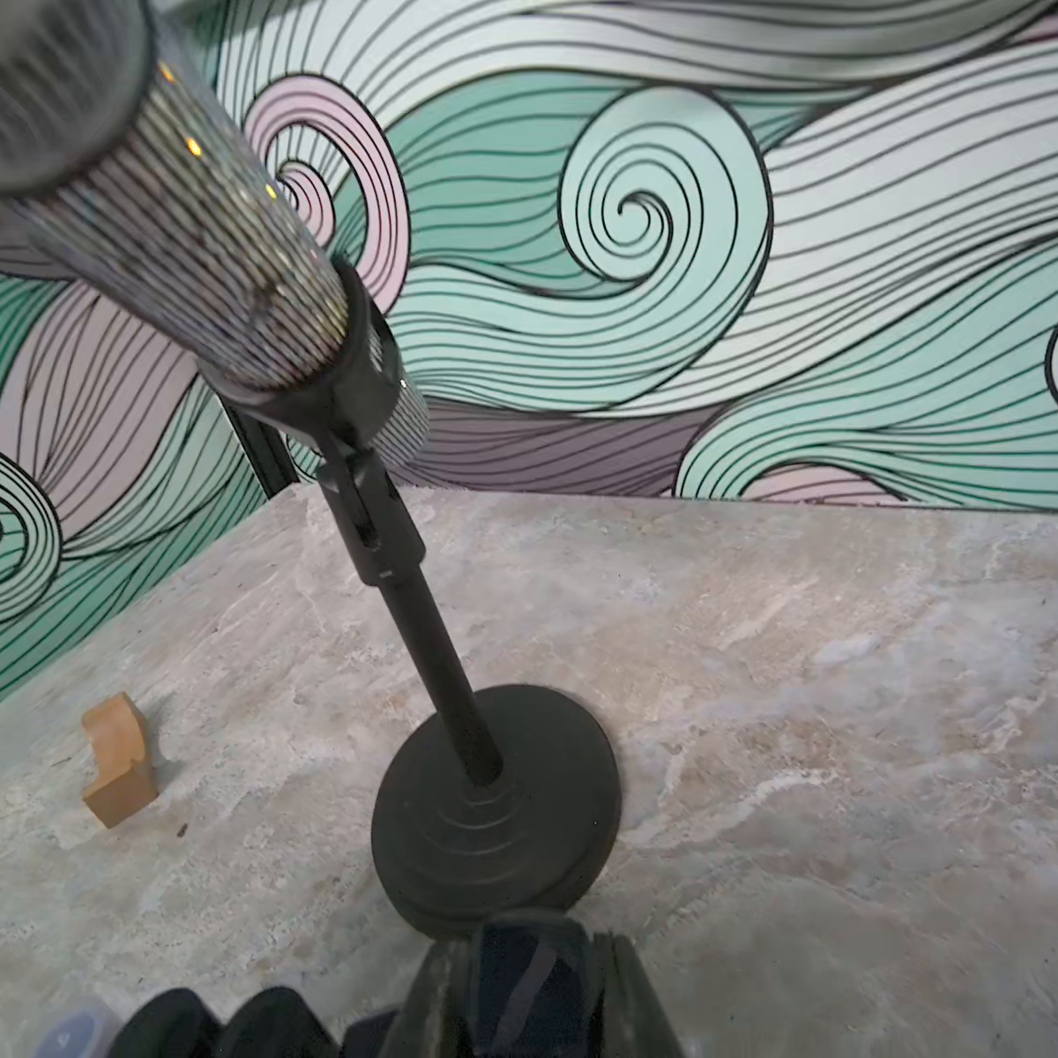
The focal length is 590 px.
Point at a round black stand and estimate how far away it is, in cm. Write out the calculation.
Position in the image: (474, 850)
Edge pixels: (372, 838), (618, 775)
Span in the image = √((618 - 372)² + (838 - 775)²) = 254 px
Physical span ≈ 9.9 cm
Distance from the camera = focal length · physical span / span in the image = 590 · 9.9 / 254 = 23.0 cm
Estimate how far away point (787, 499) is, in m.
0.372
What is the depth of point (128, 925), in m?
0.239
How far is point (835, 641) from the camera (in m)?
0.260
